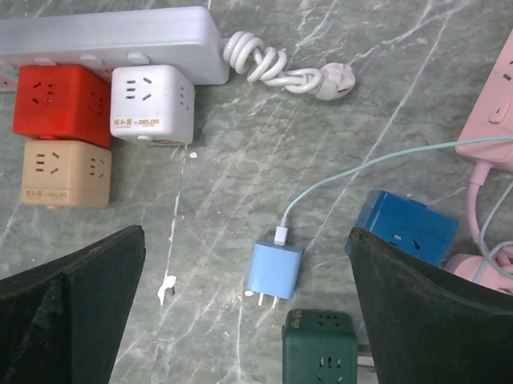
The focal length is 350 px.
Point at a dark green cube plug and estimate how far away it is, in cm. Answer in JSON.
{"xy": [319, 335], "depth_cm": 26.9}
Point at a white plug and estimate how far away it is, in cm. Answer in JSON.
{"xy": [151, 90], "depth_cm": 27.9}
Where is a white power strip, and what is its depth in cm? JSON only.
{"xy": [104, 42], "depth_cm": 26.6}
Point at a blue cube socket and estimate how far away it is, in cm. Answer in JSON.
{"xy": [397, 218], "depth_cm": 25.3}
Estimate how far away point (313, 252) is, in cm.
32.2
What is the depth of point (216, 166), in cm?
33.5
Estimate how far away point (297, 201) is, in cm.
32.3
